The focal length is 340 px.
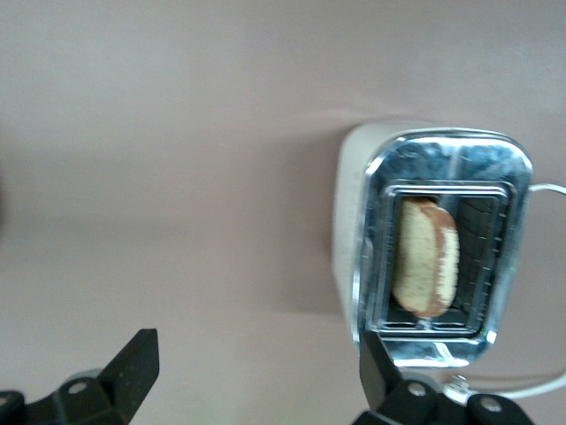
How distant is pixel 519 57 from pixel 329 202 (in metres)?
0.31

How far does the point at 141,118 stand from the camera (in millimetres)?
463

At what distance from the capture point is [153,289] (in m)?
0.54

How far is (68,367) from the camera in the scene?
22.88 inches

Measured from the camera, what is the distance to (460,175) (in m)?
0.30

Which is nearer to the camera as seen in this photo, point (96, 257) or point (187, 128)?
point (187, 128)

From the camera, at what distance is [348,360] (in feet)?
1.90

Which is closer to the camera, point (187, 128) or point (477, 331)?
point (477, 331)

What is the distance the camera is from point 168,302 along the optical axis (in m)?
0.55

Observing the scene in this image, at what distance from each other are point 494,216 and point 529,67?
265 mm

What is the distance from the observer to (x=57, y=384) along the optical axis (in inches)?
23.24

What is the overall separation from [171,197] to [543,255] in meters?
0.57

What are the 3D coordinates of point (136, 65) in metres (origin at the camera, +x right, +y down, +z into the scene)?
(-0.194, -0.193, 0.444)

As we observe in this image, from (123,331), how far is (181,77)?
412 millimetres

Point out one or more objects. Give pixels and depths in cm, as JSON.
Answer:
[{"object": "bread", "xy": [424, 257], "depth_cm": 30.0}, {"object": "toaster", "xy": [442, 150], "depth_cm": 29.2}]

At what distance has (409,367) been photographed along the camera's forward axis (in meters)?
0.36

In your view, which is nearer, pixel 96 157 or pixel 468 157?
pixel 468 157

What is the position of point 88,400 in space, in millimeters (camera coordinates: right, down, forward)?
(-58, 55, 99)
